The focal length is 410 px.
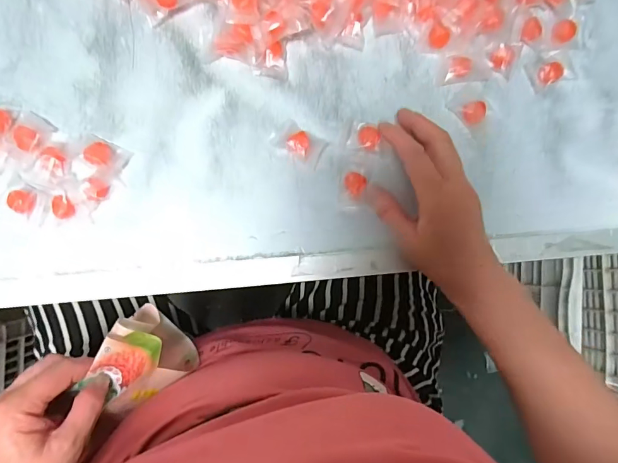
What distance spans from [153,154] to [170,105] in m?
0.050

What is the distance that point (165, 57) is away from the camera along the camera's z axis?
0.388 metres

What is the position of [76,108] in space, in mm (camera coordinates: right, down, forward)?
(-218, -115, 377)

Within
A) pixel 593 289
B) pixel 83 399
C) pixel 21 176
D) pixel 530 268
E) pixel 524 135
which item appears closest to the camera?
pixel 83 399

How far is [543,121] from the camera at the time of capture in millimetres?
418

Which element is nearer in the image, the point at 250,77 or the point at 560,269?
the point at 250,77

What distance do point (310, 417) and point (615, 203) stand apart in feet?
1.257

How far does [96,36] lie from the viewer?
38.4cm

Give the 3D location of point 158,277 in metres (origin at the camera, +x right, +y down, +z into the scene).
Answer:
(-0.137, 0.042, 0.367)

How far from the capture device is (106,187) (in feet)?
1.203

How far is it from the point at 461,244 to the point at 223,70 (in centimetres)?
27.0

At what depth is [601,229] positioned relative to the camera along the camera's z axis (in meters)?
0.415

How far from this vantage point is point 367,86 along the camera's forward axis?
0.405 m

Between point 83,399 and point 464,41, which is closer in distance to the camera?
point 83,399

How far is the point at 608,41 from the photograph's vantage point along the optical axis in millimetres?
430

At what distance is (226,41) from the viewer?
0.378 m

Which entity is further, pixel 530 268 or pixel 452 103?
pixel 530 268

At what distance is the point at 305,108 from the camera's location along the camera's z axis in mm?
395

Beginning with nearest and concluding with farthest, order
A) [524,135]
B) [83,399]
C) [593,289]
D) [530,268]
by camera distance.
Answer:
[83,399] < [524,135] < [593,289] < [530,268]

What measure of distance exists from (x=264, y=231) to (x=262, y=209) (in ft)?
0.071

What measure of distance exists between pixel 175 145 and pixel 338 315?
0.256 m

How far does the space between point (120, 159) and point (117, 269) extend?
0.330 feet

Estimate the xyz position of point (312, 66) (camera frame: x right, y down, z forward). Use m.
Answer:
(0.003, -0.161, 0.400)
